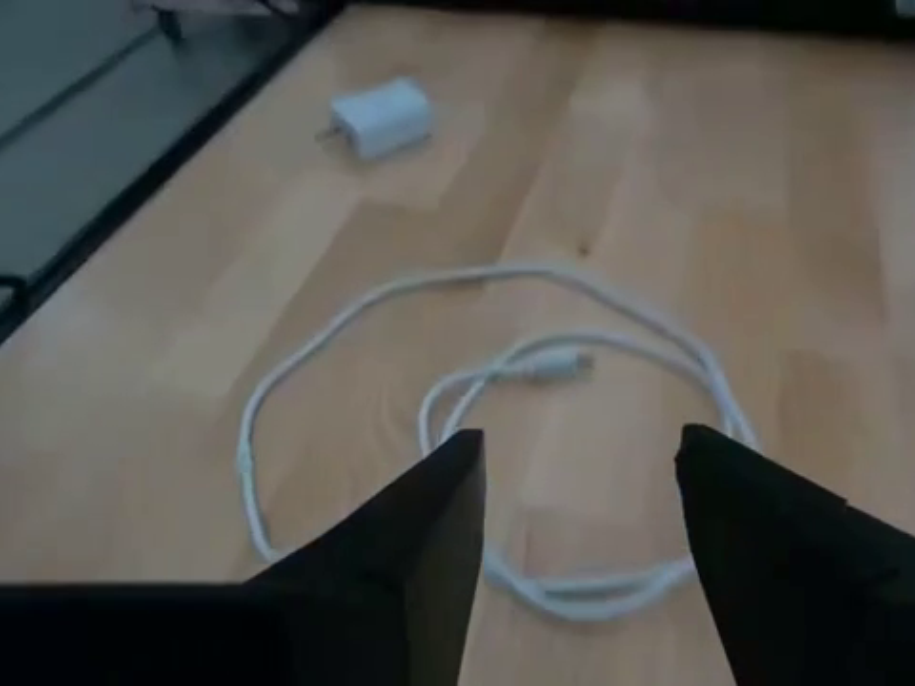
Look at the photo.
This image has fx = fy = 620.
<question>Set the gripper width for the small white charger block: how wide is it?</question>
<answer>4.8cm</answer>
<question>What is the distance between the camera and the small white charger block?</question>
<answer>33.5cm</answer>
